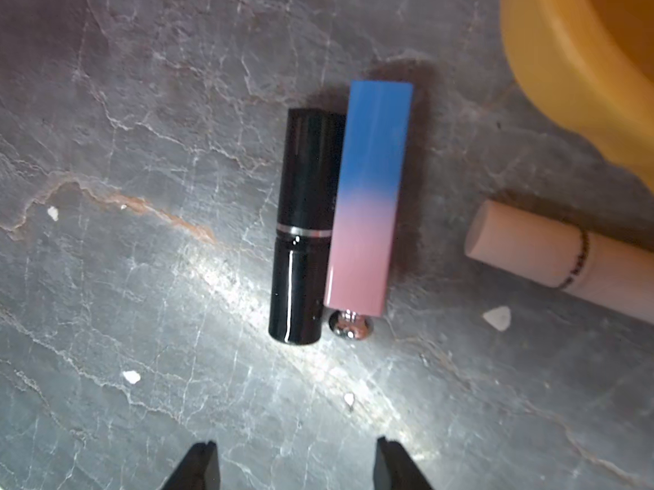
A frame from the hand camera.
Question: With pixel x growing to the right, is the x of the peach lipstick near column 607, row 270 minus the x of the black lipstick near column 299, row 223 negative or positive?
Answer: positive

Question: If you removed whichever of the blue-to-pink lipstick near column 367, row 196 or the peach lipstick near column 607, row 270 is further right in the image, which would remain?
Answer: the blue-to-pink lipstick

Question: With y measured upward from the image's bottom edge, which of the blue-to-pink lipstick near column 367, row 196 or the peach lipstick near column 607, row 270 comes first when sorting by y ascending?
Answer: the peach lipstick

